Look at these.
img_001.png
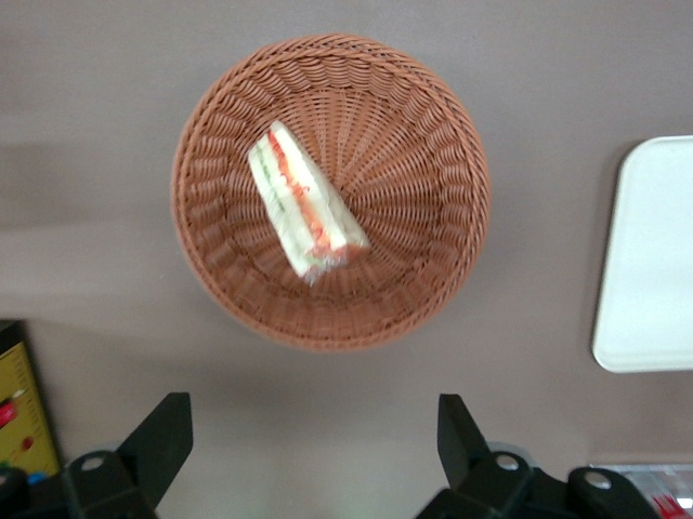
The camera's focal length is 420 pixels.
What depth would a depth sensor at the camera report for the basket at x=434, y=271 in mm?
427
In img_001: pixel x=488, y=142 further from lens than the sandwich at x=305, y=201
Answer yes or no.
yes
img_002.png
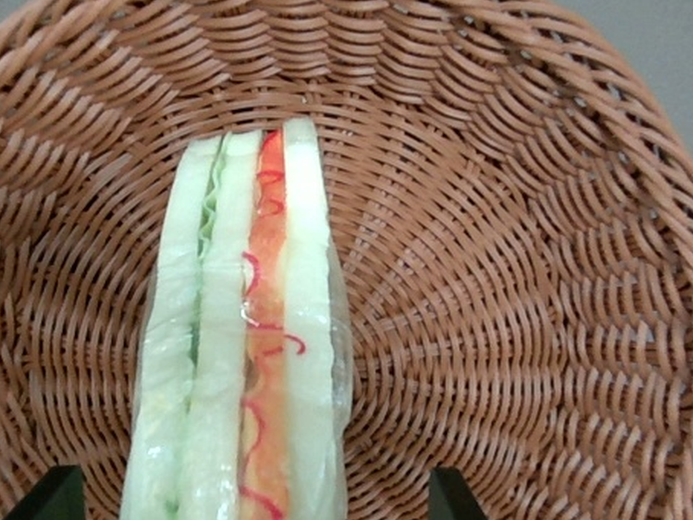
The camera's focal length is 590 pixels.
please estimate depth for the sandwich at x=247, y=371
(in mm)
143
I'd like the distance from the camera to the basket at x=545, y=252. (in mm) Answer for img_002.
238
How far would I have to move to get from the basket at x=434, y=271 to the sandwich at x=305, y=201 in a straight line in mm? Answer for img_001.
160
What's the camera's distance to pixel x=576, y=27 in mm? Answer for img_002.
182
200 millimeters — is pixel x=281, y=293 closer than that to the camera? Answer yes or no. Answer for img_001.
no
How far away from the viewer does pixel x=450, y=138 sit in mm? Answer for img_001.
376
